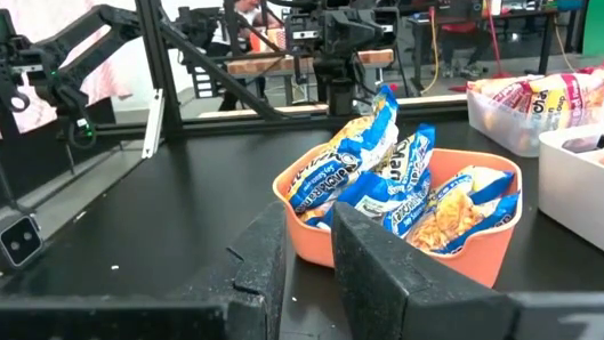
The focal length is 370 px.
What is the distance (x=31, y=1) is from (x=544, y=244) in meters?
3.186

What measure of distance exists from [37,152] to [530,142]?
2.926 m

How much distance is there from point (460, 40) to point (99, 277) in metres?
4.737

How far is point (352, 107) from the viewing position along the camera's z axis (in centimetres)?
74.7

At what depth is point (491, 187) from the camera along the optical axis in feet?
1.091

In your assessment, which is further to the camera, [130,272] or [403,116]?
[403,116]

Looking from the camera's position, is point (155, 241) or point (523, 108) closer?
point (155, 241)

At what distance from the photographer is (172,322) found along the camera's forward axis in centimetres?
3.4

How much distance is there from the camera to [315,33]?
21.02 inches

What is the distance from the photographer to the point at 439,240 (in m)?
0.306

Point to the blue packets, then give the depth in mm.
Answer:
[392, 178], 319 mm

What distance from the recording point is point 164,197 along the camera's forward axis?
0.508 m

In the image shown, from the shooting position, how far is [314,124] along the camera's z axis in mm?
751

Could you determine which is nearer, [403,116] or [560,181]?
[560,181]

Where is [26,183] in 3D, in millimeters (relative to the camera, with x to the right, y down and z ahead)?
(-1882, 91, 2425)

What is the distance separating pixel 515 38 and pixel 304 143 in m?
4.647

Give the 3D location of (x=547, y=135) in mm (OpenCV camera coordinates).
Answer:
(256, -37, 400)

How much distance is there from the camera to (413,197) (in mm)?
323
